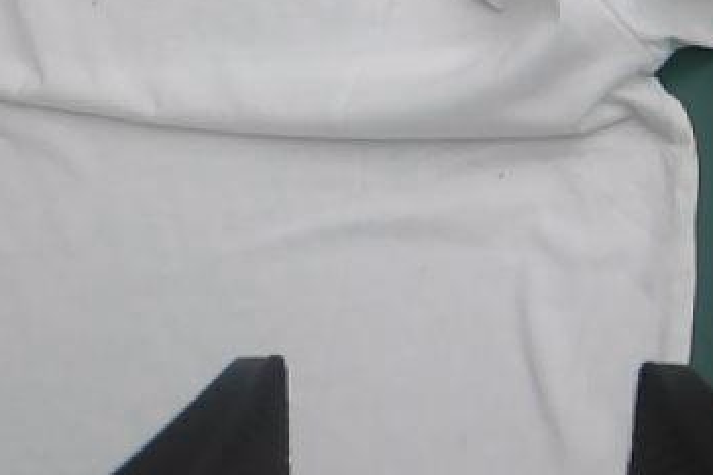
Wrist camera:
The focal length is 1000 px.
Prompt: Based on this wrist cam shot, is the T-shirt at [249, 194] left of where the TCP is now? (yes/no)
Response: Yes

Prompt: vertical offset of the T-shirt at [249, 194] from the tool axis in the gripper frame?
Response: 11.3 cm down

